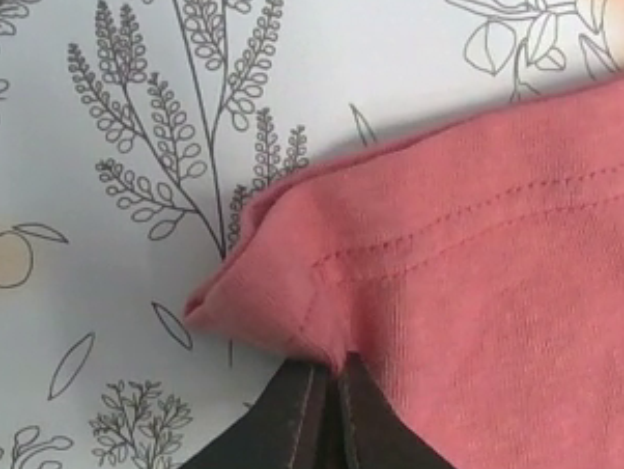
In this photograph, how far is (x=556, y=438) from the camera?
167mm

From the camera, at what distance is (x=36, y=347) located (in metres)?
0.138

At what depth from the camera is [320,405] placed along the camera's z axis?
0.373 ft

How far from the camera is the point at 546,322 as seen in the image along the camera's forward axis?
0.158 metres

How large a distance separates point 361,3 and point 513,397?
82 mm

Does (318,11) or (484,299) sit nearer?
(318,11)

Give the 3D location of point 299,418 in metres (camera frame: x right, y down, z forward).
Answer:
(-0.002, 0.024, 0.106)

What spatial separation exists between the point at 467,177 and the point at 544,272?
26 millimetres

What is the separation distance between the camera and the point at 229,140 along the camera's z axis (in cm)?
13.5

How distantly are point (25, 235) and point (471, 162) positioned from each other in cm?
7.7

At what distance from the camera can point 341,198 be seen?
0.460 feet

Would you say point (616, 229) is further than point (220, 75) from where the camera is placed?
Yes

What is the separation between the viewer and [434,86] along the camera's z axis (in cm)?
14.1

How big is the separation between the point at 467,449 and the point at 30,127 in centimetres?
10.2

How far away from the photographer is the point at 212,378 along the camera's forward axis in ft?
0.483

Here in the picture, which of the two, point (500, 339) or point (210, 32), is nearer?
point (210, 32)

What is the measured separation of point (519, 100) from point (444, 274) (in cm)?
3.4

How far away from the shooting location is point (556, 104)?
0.477 ft

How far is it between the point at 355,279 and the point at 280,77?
0.038 metres

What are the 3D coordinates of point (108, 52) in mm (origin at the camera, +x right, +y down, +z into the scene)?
(-31, -28, 127)

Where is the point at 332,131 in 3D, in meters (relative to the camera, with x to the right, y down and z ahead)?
(0.004, -0.017, 0.139)
